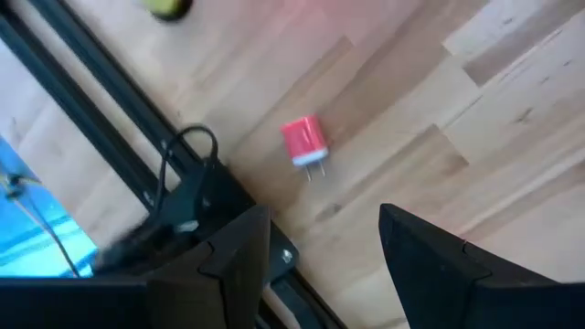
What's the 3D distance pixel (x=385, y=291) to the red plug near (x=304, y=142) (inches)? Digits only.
6.3
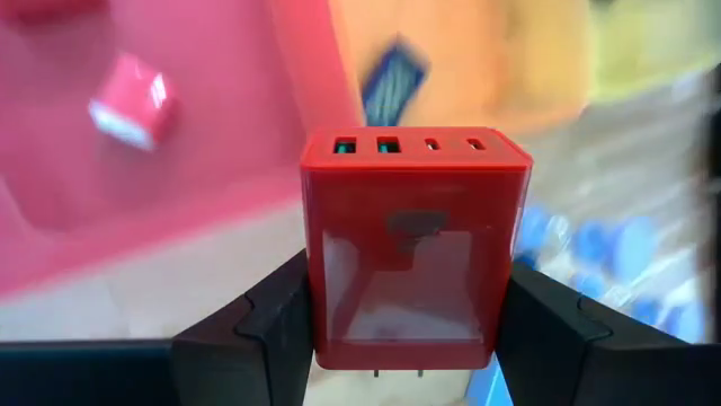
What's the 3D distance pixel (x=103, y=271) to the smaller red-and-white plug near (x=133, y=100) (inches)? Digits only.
4.1
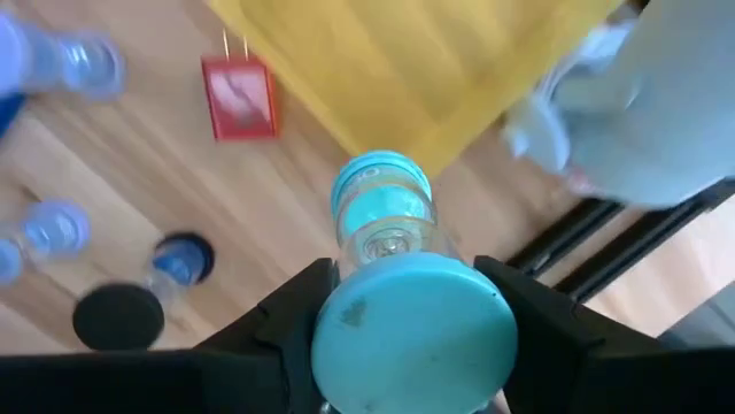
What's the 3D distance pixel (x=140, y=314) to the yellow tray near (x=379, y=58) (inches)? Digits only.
9.2
